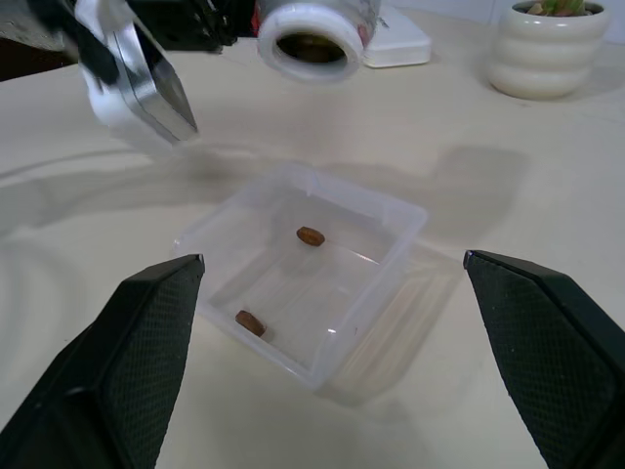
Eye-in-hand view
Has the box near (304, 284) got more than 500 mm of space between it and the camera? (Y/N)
N
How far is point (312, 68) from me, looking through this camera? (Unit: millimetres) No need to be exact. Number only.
170
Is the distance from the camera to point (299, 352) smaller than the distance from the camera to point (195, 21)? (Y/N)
N
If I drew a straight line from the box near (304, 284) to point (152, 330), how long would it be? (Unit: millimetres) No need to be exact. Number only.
179
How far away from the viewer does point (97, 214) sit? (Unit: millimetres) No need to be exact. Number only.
313
